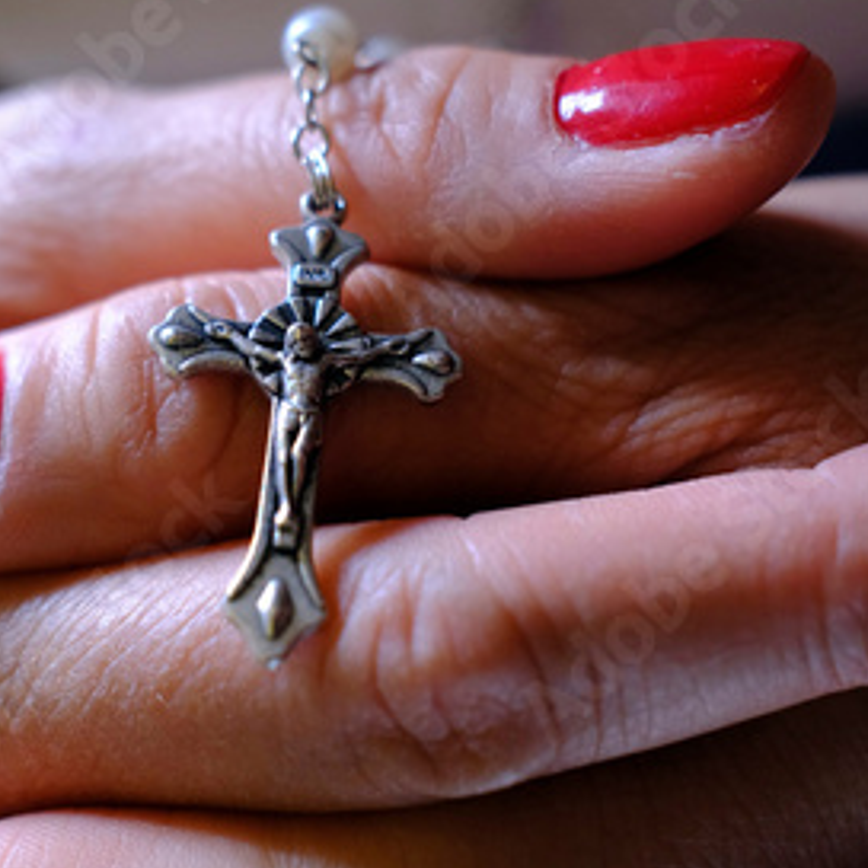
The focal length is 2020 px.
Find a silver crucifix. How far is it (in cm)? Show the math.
Position in the image: (298, 394)
Edge pixels: (266, 658), (320, 215)
Apparent size = √((320 - 266)² + (658 - 215)²) = 446 px
Physical size ≈ 3.4 cm
Distance from the camera = focal length × physical size / apparent size = 2020 × 3.4 / 446 = 15.4 cm
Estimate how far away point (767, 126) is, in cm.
15.0
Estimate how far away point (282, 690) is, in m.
0.149
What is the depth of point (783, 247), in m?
0.170
